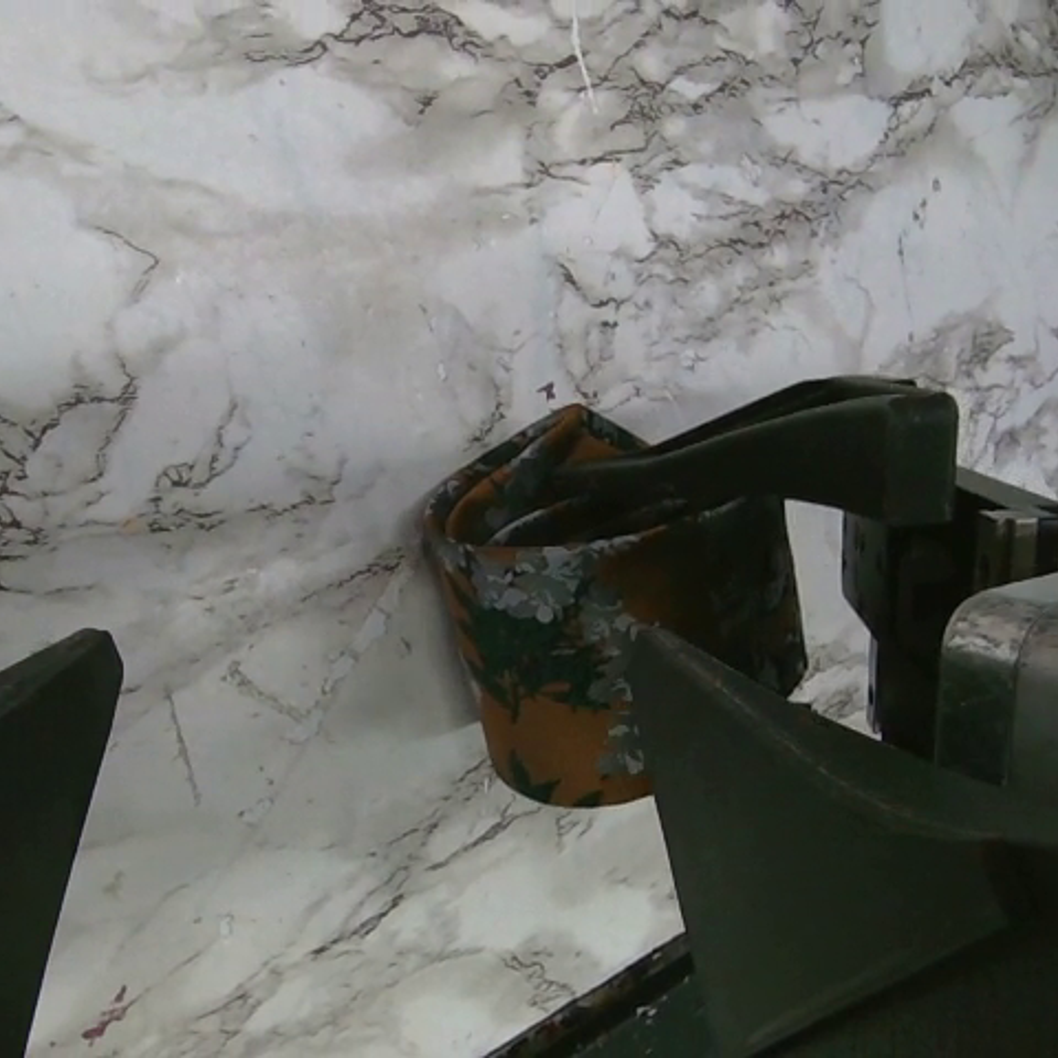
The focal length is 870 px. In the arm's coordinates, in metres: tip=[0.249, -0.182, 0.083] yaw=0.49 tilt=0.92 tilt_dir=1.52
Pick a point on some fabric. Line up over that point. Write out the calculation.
Fabric: pixel (554, 578)
Spot straight below the gripper: (222, 588)
Error right in the image ≈ 0.058 m
Error up in the image ≈ 0.004 m
Image right, in the arm's axes = (cos(yaw), sin(yaw)) = (cos(0.49), sin(0.49)) = (0.882, 0.471)
Image up, in the arm's axes = (-sin(yaw), cos(yaw)) = (-0.471, 0.882)
Move = error right × image right + error up × image up = 0.058 × (0.882, 0.471) + 0.004 × (-0.471, 0.882) = (0.049, 0.031) m
Goal = tip + move = (0.249, -0.182) + (0.049, 0.031) = (0.298, -0.151) m
Length of the move = √(0.049² + 0.031²) = 0.058 m
Lined up before the move (within 0.02 m)? 0.058 ≥ 0.02, so no
